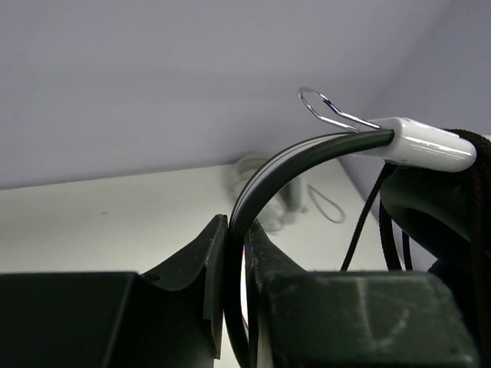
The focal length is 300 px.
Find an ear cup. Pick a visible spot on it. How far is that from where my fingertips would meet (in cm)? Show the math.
Where the fingertips would meet: pixel (235, 221), depth ~ 14.9 cm
Ear cup: pixel (426, 201), depth ~ 13.4 cm
Ahead = object depth - fingertip depth = 13.4 - 14.9 = -1.5 cm
Right of the fingertips ~ 8.7 cm
Down from the fingertips ~ -1.0 cm
Straight-line distance = sqrt(ahead**2 + right**2 + down**2) = sqrt((-1.5)**2 + 8.7**2 + (-1.0)**2) = 8.9 cm
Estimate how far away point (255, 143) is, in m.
0.82
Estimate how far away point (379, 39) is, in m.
0.67
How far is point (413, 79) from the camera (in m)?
0.75
